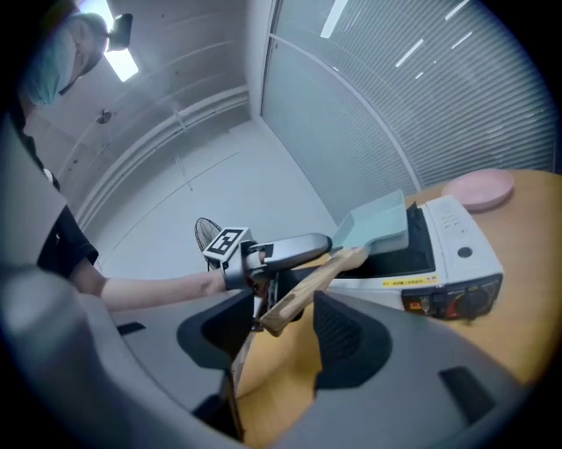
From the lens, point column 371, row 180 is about 0.90 m away.
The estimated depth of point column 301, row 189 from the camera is 1.77 m.
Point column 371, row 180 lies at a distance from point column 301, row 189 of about 0.99 m.
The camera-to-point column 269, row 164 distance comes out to 1.79 m.
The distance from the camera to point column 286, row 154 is 1.72 m.
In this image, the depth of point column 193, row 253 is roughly 1.54 m.
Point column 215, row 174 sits 1.70 m from the camera.
